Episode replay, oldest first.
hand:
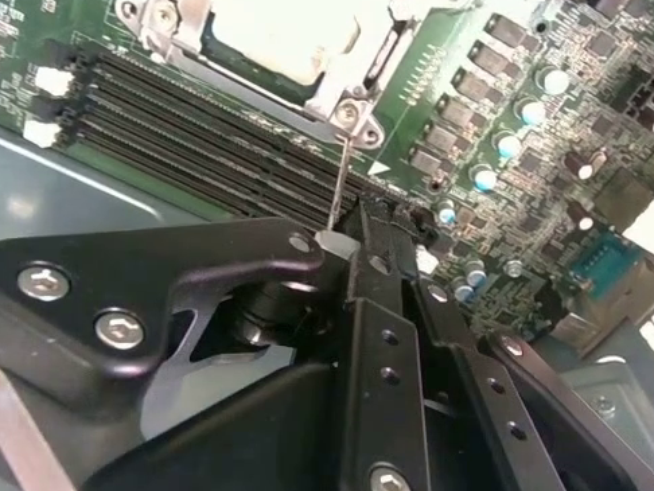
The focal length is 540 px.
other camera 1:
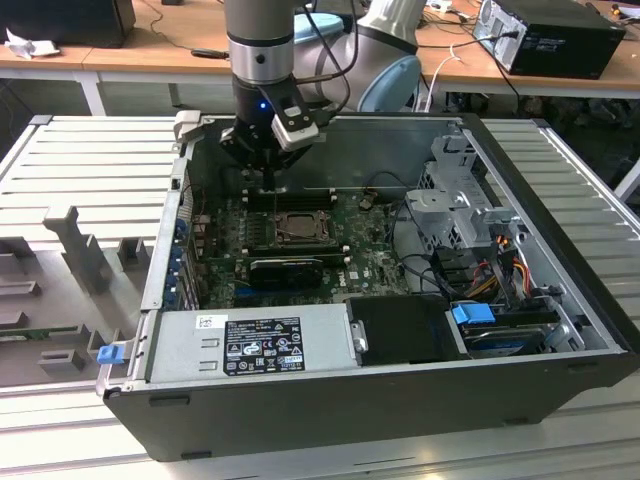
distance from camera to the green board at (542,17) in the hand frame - 7.0 in.
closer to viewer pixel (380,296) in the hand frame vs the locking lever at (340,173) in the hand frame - Pixel (380,296) in the hand frame.
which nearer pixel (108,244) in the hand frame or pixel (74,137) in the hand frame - Pixel (108,244) in the hand frame.
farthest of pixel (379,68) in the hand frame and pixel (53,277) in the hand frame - Pixel (379,68) in the hand frame.
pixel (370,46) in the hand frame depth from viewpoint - 7.1 in.
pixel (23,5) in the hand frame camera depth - 7.3 in.
